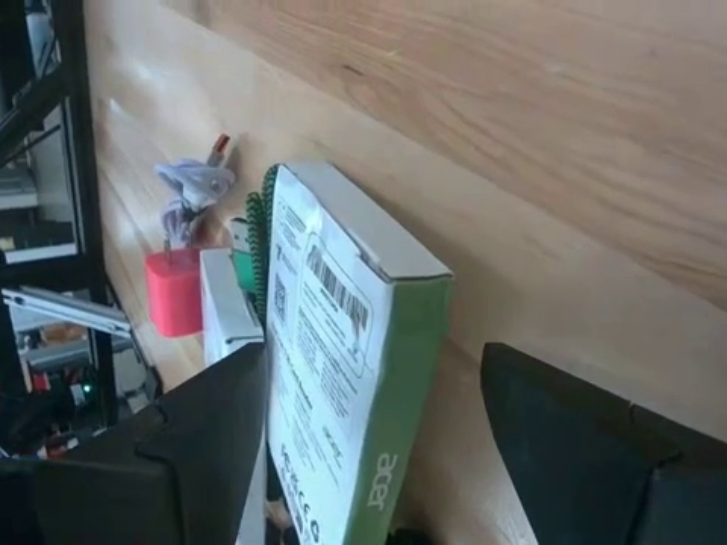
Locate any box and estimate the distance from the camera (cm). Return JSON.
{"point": [327, 348], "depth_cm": 13}
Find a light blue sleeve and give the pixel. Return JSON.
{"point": null}
